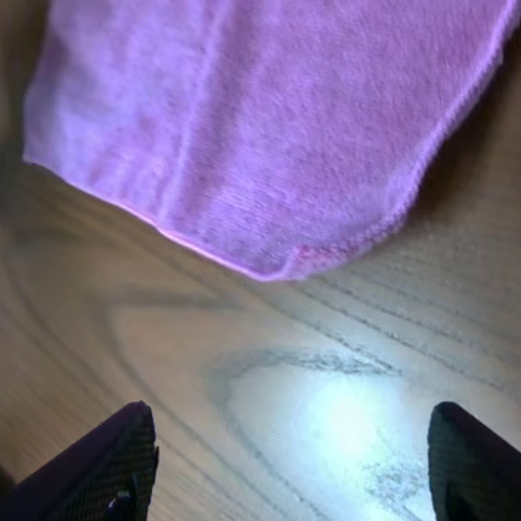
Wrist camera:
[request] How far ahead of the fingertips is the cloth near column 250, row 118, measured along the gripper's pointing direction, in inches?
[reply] 6.4 inches.
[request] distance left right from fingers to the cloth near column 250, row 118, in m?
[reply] Left by 0.018 meters.
